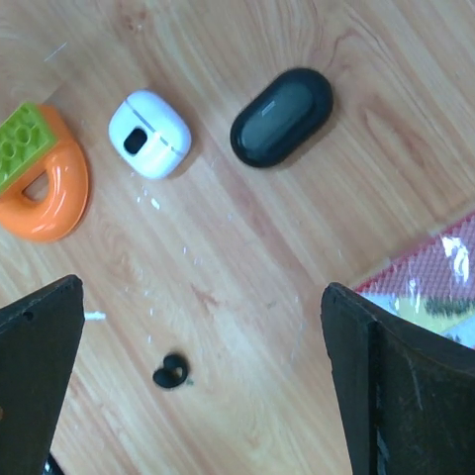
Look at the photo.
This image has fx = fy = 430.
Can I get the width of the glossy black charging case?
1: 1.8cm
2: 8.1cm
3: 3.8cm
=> 3
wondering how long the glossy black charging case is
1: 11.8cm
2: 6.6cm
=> 2
